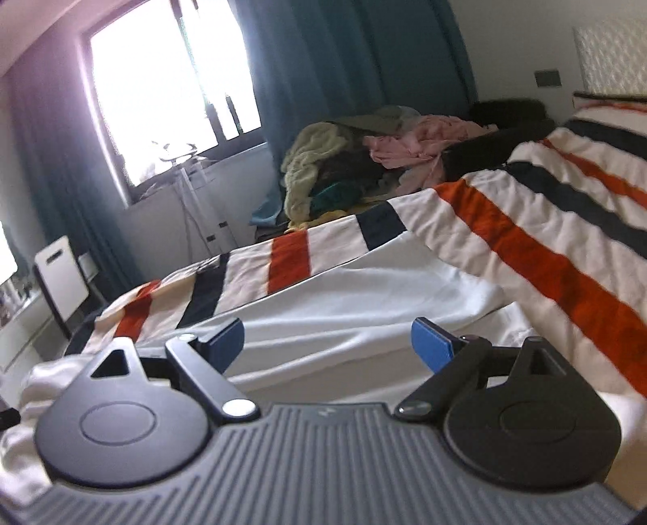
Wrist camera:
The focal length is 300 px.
- pixel of the blanket: x=546, y=250
- camera depth of pixel x=192, y=106: 1.65 m
- garment in view: Yes
- further back: pixel x=142, y=239 or pixel x=313, y=179: Pixel x=142, y=239
